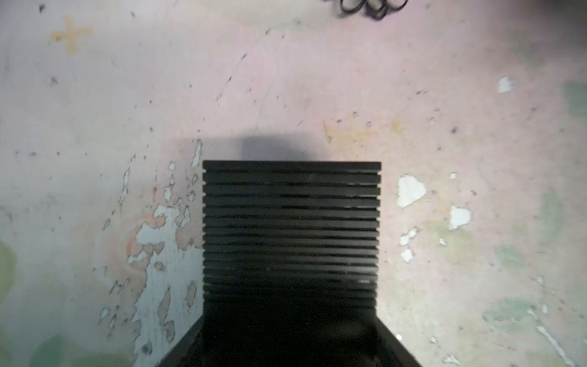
**Question:** Let me know the depth of pixel <94, 87>. (in metres)
**Answer:** 0.126m.

**Question:** Pixel <305, 290> is how far from pixel <318, 311>? (in metres)
**Answer:** 0.009m.

**Question:** What's the range from the camera to pixel <229, 255>? (in metres)
**Answer:** 0.076m.

**Question:** Please tell me the depth of pixel <134, 122> as seen from the camera. (in metres)
**Answer:** 0.125m.

**Question:** depth from camera for pixel <305, 290>
(in metres)
**Answer:** 0.075m.

**Question:** Would you say pixel <178, 41> lies more than 0.09m from where the camera is? Write 1 for yes and 0 for no.
**Answer:** 1

**Question:** Tell me the distance between the camera and pixel <318, 311>. (in metres)
**Answer:** 0.075m.

